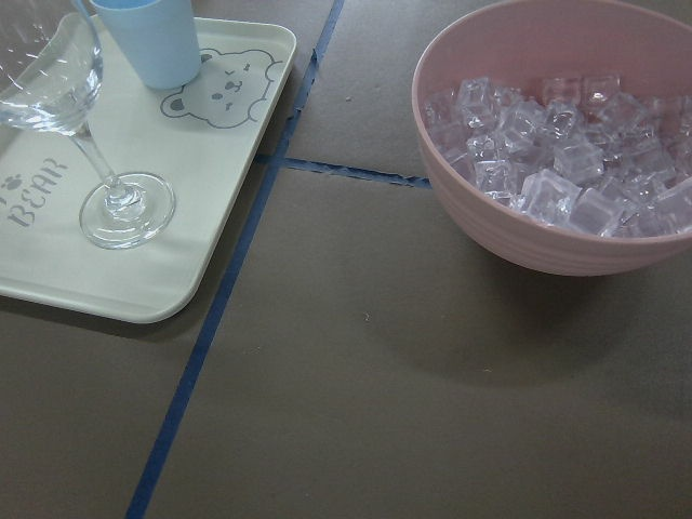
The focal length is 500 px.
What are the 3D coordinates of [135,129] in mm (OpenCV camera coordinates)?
(-177, -112, 422)

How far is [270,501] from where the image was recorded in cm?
27.1

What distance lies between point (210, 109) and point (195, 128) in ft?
0.078

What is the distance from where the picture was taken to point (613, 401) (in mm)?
290

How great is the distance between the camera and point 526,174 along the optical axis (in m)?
0.295

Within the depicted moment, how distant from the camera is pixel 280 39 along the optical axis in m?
0.469

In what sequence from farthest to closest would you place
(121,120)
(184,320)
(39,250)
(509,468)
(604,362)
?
(121,120), (39,250), (184,320), (604,362), (509,468)

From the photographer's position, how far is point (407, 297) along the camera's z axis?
1.086 ft

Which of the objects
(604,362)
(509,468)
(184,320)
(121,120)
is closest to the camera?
(509,468)

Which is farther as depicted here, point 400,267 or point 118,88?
point 118,88

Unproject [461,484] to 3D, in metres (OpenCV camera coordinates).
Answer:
(0.062, 0.120, 0.271)

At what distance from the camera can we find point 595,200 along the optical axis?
277 millimetres

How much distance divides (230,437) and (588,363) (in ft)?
0.710

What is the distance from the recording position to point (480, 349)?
1.017 feet

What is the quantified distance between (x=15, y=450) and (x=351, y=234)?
0.245 meters

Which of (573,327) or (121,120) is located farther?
(121,120)

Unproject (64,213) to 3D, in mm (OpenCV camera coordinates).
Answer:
(-213, -37, 379)

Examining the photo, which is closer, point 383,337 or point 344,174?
point 383,337

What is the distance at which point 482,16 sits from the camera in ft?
1.095

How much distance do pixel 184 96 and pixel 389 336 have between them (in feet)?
0.931

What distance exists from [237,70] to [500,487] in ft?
1.287

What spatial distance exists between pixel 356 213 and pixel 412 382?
0.131 m

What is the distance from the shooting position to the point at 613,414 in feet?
0.940
